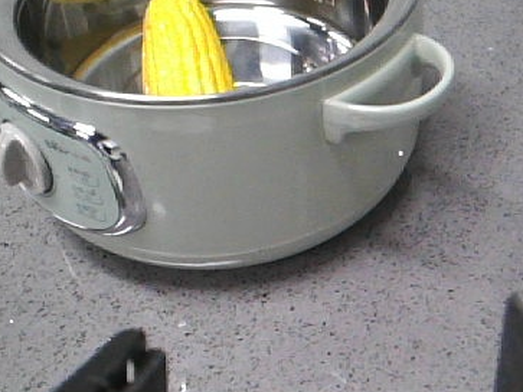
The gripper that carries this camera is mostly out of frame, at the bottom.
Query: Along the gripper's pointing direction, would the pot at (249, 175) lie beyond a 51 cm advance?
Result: No
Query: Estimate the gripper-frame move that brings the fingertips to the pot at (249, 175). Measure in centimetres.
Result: left by 3.5, then down by 4.4, then forward by 21.6
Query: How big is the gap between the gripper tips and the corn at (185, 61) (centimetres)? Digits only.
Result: 30.2
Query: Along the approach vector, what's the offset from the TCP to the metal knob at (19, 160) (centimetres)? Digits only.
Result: 23.1
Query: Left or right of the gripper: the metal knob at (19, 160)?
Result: left
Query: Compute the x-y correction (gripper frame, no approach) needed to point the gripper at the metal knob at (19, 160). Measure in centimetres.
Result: left by 14.9, then down by 4.2
